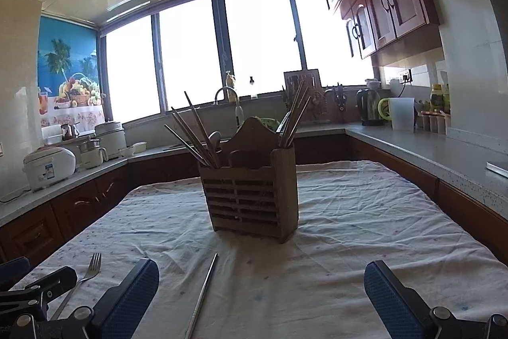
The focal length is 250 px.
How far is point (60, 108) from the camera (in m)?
1.479
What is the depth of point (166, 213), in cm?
54.5
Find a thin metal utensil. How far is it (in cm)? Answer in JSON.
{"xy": [200, 299], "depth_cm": 25.8}
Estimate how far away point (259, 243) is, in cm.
37.4
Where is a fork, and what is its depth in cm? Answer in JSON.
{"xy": [96, 260], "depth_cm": 34.3}
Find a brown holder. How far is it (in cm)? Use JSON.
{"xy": [247, 200], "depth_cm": 37.6}
